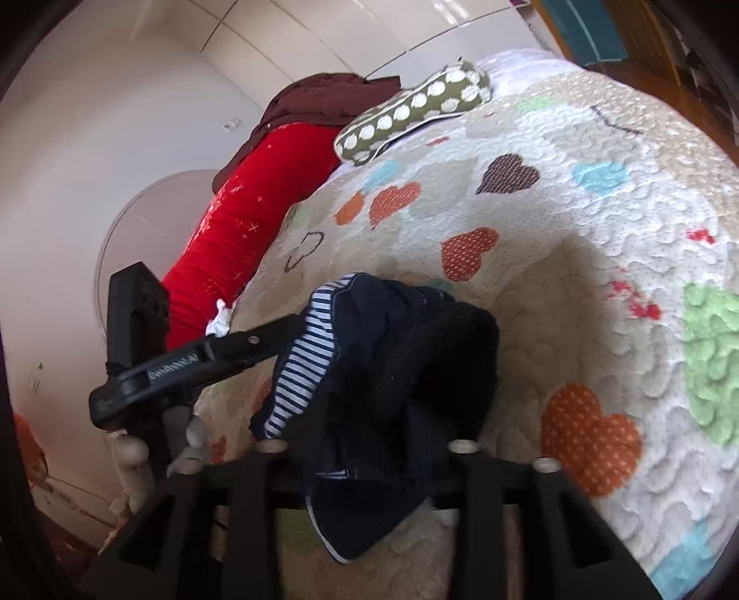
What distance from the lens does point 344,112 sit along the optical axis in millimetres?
708

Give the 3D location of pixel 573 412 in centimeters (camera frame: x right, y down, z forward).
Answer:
(10.0, 4.6, 10.3)

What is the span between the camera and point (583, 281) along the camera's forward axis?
0.433ft

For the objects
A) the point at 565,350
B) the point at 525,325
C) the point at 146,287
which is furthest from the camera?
the point at 146,287

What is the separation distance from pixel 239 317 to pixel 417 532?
49.3 cm

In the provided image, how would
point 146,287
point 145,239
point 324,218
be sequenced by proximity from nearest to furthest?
point 146,287
point 324,218
point 145,239

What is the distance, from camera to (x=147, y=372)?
12.4cm

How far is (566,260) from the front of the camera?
148mm

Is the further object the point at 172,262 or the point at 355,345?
the point at 172,262

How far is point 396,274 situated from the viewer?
0.265 metres

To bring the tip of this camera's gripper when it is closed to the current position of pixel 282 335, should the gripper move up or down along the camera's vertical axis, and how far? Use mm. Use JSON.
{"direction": "up", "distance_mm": 25}

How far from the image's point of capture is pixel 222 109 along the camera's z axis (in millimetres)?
1577

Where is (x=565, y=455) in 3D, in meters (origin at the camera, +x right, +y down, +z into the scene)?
(0.092, 0.064, 0.095)

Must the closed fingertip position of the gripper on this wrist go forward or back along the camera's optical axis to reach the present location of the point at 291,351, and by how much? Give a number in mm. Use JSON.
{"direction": "forward", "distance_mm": 46}

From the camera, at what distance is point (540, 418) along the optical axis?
0.114 m

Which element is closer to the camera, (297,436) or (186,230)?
(297,436)

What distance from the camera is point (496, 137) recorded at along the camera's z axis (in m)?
0.290

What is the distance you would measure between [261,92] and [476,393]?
8.718ft

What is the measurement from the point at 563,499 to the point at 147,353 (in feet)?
0.747

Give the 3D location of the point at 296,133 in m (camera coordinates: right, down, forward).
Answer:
(-0.207, -0.559, 0.711)

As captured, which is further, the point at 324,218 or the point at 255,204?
the point at 255,204

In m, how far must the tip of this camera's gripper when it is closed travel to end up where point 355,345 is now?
0.027

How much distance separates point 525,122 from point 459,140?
109 mm

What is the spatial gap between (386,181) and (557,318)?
14.48 inches

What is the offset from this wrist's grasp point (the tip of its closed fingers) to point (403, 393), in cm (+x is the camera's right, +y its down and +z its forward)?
(1.6, -0.3, -0.9)

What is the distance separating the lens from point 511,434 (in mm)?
120

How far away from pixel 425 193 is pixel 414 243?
9.7 cm
